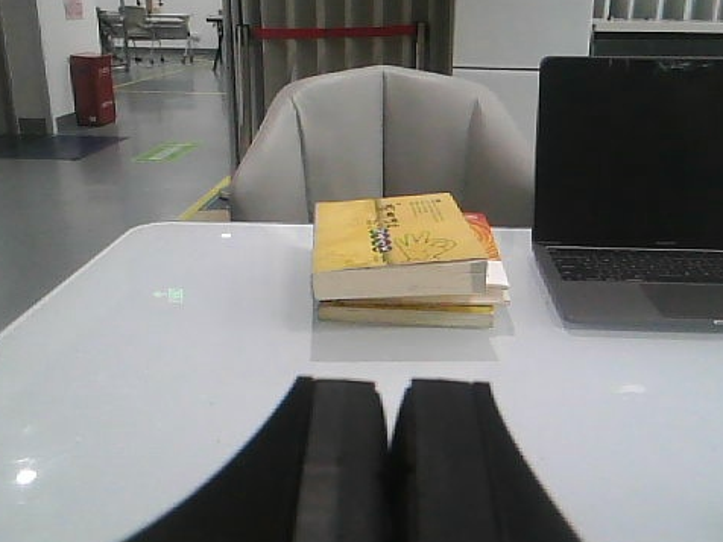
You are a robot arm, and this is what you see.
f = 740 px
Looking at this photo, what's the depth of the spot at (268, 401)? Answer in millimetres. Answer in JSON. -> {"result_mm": 526}
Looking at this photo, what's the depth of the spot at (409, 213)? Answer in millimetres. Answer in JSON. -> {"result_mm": 721}
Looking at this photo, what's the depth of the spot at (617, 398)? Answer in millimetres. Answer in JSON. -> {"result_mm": 522}
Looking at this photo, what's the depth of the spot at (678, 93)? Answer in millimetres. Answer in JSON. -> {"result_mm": 772}
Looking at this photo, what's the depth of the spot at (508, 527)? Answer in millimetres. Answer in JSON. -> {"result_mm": 78}
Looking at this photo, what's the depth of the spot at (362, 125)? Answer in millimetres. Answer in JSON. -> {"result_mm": 1168}
